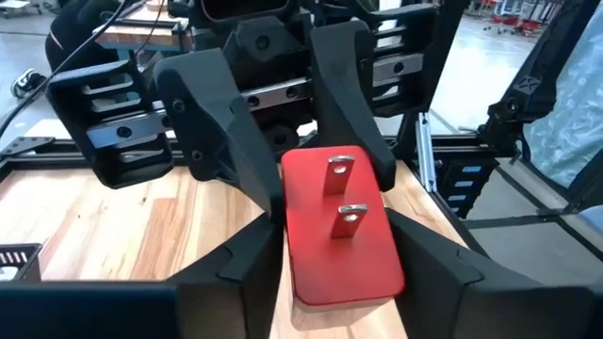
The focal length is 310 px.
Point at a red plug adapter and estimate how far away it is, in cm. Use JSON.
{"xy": [346, 267], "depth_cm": 8.1}
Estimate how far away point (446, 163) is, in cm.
69.1
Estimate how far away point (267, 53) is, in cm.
15.4
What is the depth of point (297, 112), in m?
0.169
